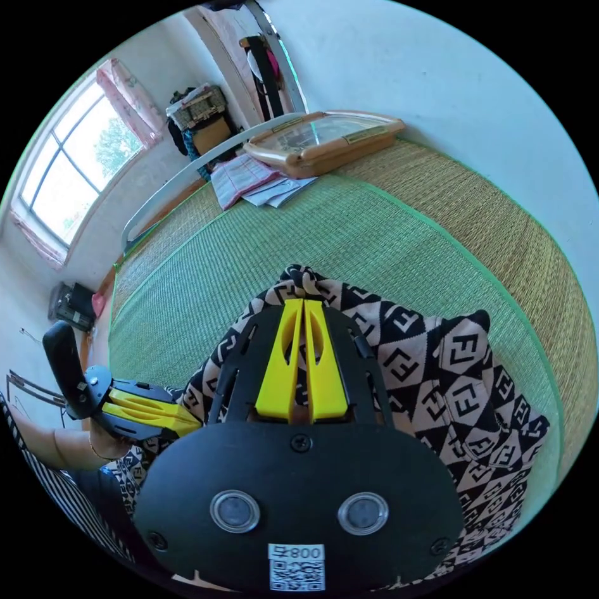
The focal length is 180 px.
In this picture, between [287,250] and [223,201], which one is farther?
[223,201]

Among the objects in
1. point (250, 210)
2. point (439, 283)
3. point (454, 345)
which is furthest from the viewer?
point (250, 210)

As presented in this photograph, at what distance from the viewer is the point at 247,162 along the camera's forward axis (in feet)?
1.75

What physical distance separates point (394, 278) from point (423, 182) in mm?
274

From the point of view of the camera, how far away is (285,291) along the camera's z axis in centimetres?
22.3

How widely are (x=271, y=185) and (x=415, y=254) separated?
1.258 feet

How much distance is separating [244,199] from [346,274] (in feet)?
1.23

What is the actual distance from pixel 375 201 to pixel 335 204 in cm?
7.8

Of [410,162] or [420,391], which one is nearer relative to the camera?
[420,391]

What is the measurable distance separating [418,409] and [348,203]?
1.161ft

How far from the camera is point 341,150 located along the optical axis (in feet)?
1.09

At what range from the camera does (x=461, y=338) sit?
128mm

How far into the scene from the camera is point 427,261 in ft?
0.73

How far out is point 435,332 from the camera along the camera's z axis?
0.14 metres

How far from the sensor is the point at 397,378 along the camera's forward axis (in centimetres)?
16.0

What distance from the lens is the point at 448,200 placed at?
251 millimetres

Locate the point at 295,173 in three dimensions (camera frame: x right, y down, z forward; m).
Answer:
(-0.011, -0.302, 0.369)

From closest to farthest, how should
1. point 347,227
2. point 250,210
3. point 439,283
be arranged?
point 439,283, point 347,227, point 250,210

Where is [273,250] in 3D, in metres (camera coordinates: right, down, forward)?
(-0.047, -0.090, 0.321)

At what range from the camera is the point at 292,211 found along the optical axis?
1.159 ft

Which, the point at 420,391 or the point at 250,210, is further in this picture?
the point at 250,210

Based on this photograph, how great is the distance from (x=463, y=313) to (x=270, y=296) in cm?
25.9

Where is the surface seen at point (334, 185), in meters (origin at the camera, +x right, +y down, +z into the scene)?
(0.077, -0.257, 0.356)
